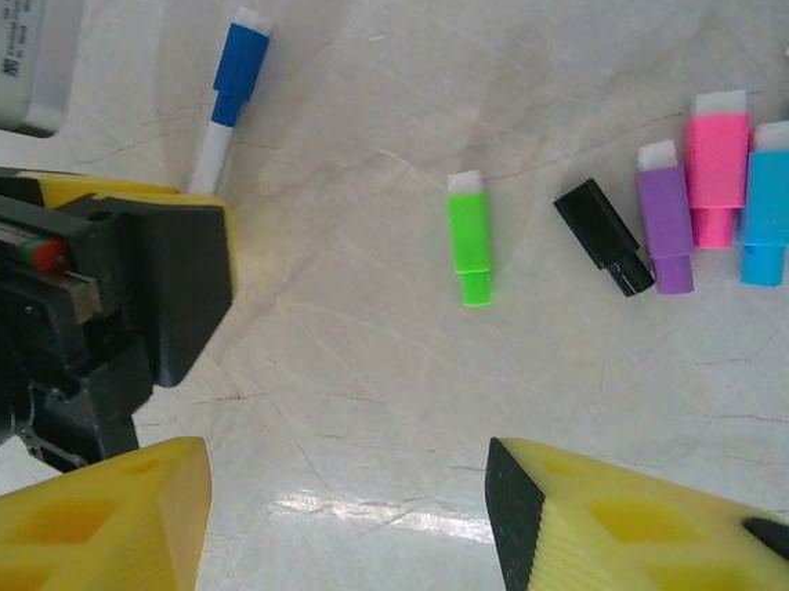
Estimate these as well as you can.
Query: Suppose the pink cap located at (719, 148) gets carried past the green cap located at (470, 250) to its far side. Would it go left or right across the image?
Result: left
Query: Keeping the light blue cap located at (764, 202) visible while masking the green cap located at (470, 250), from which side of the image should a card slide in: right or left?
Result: left
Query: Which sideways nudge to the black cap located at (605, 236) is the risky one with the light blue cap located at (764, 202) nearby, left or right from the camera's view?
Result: right
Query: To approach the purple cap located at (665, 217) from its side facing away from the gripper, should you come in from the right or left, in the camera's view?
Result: right
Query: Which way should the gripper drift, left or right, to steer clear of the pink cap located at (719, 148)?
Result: left
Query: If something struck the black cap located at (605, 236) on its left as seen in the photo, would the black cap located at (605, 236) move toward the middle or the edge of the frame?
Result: the edge
